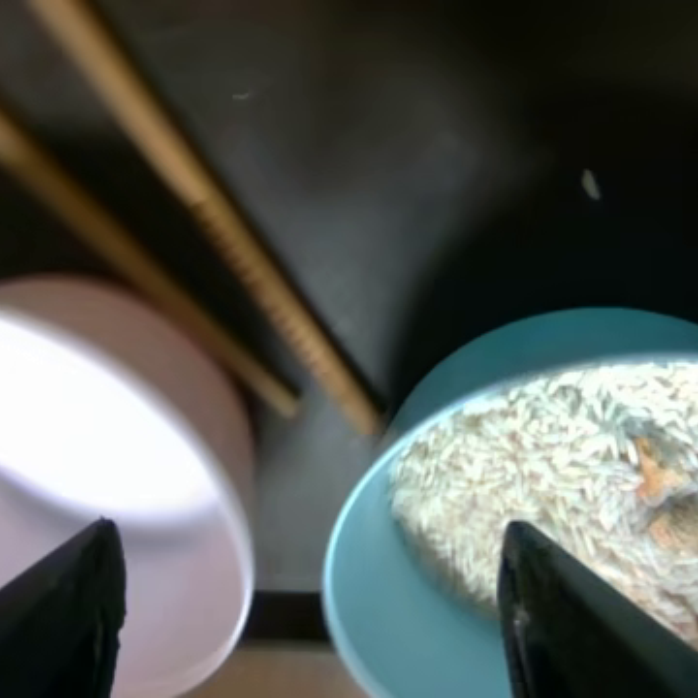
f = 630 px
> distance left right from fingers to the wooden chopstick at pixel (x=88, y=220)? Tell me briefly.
It's 5.4 cm to the left.
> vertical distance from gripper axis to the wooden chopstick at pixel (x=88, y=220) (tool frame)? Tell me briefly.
A correction of 3.5 cm up.
